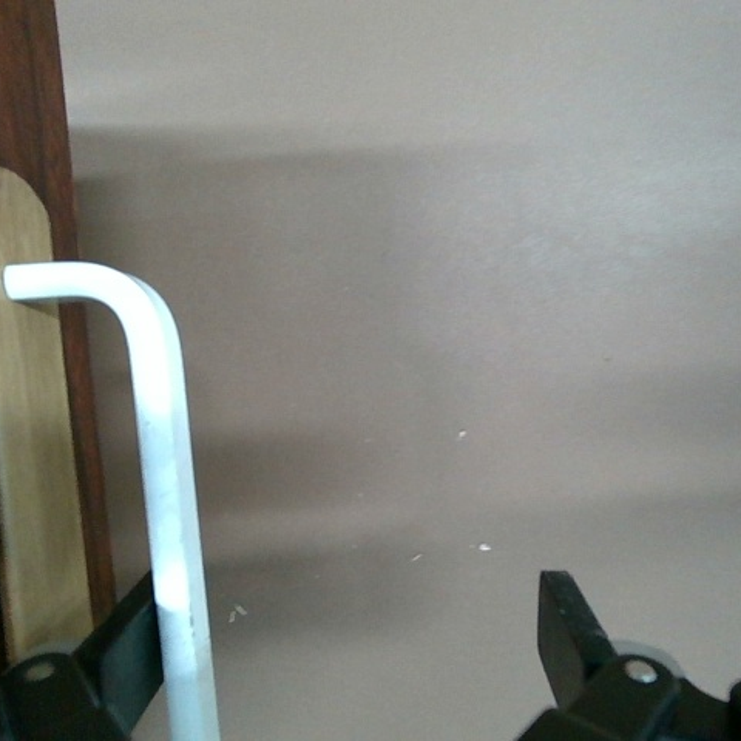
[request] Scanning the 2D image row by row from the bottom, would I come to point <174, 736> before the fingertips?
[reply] Yes.
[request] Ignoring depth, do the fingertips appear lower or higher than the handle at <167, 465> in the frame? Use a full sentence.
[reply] The fingertips are lower in the frame.
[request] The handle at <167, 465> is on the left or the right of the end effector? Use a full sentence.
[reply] With the gripper as reference, the handle at <167, 465> sits to the left.
